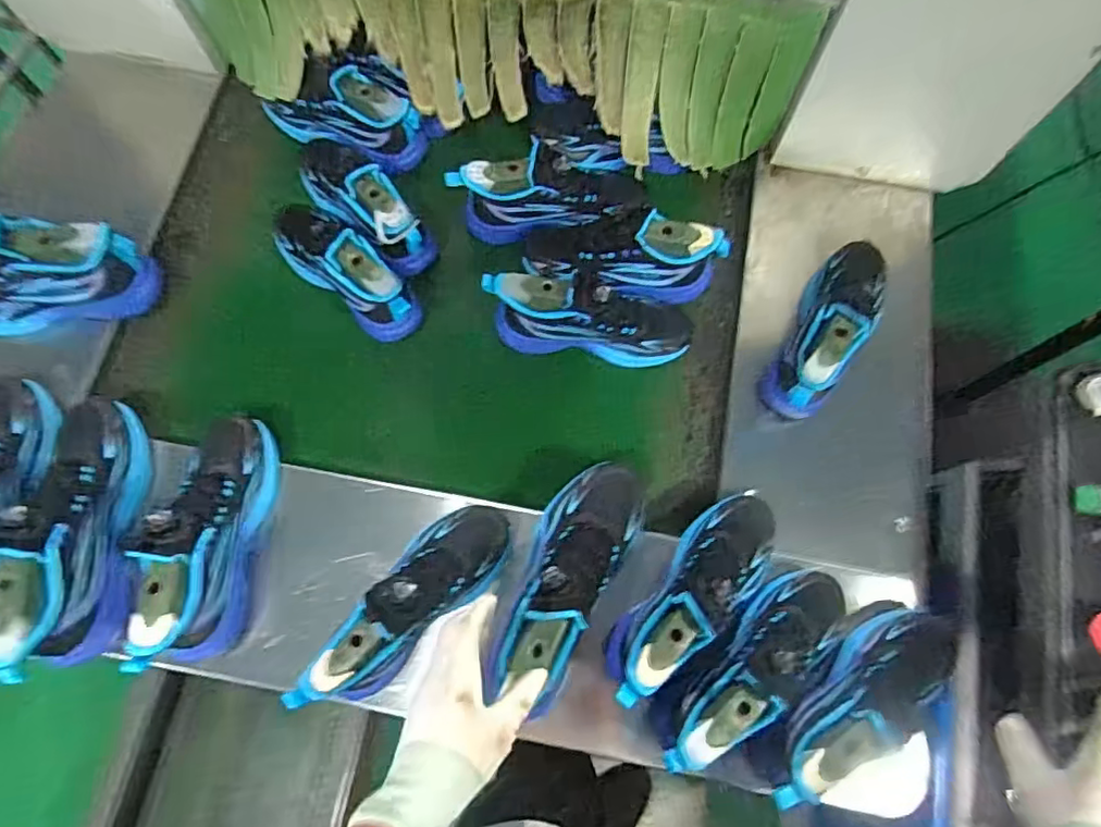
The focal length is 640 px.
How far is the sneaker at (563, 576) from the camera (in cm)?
64.3
